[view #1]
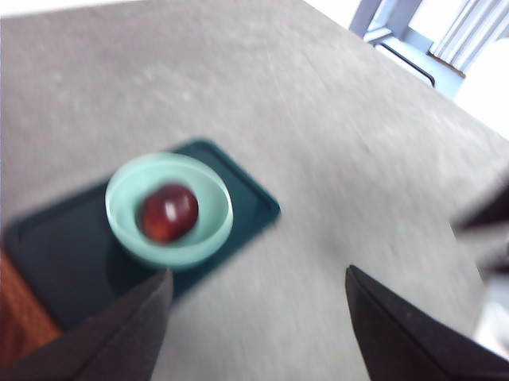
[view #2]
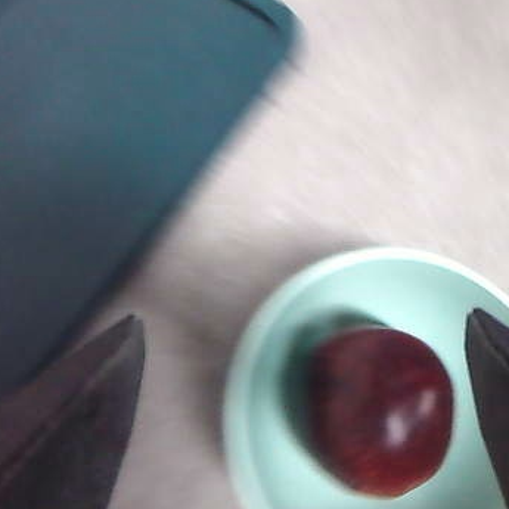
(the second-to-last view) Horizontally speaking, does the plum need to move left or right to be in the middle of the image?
Right.

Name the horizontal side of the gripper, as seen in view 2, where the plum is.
Right.

